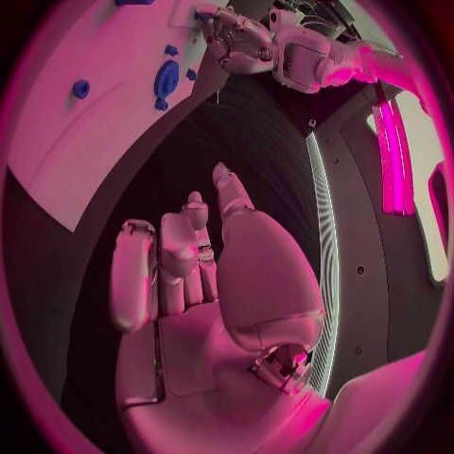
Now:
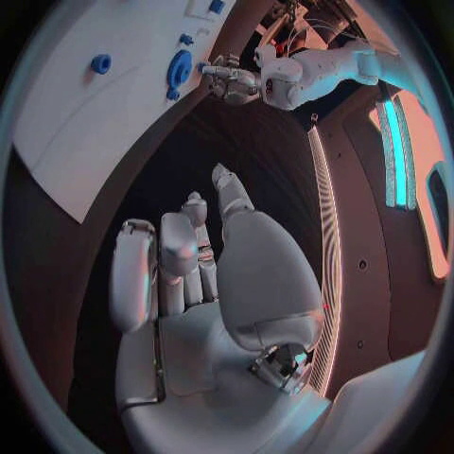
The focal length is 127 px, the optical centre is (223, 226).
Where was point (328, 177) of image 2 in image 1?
[326, 182]
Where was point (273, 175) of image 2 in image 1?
[270, 181]
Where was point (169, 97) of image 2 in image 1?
[158, 108]
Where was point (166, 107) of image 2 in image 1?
[156, 117]
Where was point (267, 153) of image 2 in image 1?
[264, 159]
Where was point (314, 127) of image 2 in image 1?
[312, 133]
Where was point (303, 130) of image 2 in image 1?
[301, 136]
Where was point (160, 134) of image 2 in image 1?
[152, 143]
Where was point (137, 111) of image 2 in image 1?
[125, 123]
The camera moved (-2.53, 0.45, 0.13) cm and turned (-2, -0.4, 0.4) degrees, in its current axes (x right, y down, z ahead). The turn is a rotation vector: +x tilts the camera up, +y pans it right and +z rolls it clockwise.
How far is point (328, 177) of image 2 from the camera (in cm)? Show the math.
Same point in image 1: (326, 182)
Lens distortion: too large to triangulate
Depth by eye ≈ 153.0 cm
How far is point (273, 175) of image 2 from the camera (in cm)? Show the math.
Same point in image 1: (270, 181)
Lens distortion: too large to triangulate
Depth by eye ≈ 110.8 cm
